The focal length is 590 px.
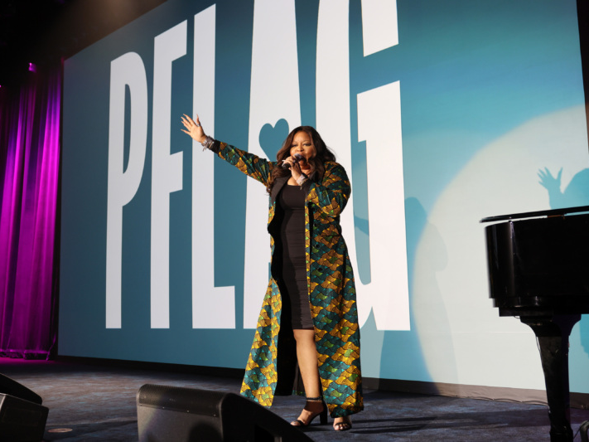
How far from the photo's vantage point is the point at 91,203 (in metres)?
6.10

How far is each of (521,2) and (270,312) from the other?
2182mm

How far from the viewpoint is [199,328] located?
474 centimetres

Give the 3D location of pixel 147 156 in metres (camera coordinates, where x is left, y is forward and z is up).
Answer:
(1.36, 5.45, 0.60)

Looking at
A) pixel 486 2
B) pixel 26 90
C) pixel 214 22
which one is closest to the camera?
pixel 486 2

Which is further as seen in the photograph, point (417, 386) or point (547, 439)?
point (417, 386)

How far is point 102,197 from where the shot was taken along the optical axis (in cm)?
596

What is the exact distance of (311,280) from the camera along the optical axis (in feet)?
7.36

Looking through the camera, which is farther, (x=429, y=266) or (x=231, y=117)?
(x=231, y=117)

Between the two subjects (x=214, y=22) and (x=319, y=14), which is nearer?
(x=319, y=14)

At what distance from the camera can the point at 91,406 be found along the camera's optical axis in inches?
121

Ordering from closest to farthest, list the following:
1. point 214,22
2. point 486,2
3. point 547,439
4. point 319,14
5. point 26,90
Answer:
point 547,439 < point 486,2 < point 319,14 < point 214,22 < point 26,90

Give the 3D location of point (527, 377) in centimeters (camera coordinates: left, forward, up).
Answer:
(-118, 299, -79)

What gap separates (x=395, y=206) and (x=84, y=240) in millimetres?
3802

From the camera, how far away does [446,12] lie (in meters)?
3.50

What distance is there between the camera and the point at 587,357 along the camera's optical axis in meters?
2.83

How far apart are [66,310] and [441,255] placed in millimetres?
4447

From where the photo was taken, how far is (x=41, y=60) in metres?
7.10

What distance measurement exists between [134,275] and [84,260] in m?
0.99

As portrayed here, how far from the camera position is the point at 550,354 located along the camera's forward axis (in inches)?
73.8

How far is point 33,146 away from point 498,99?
589 cm

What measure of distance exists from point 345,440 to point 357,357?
320 mm

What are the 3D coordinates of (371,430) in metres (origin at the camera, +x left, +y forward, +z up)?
(-0.30, 2.29, -0.81)
